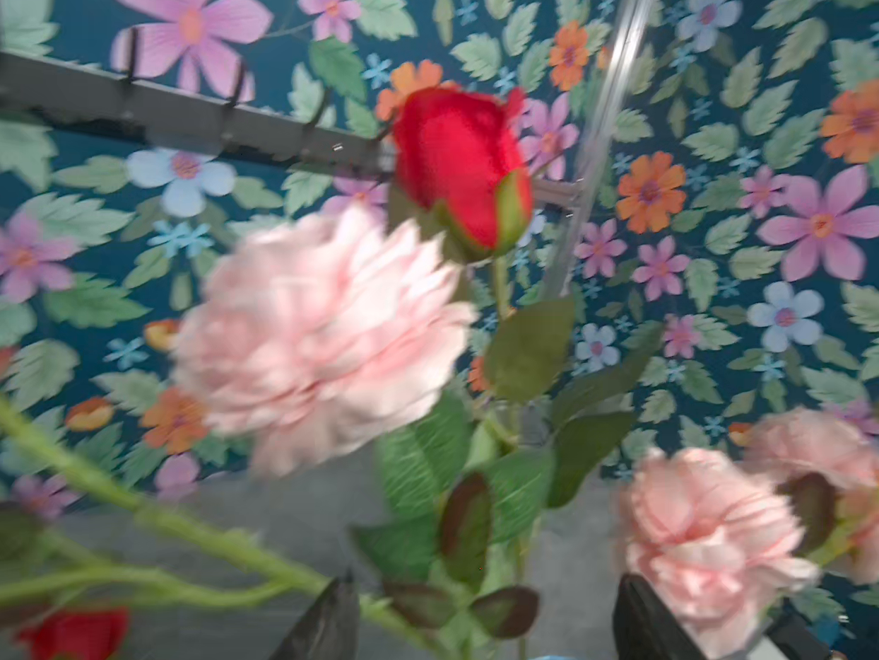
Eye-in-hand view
farther item, the red rose at (454, 137) vs the pink bloom at (826, 219): pink bloom
the red rose at (454, 137) physical width (centimeters): 4.0
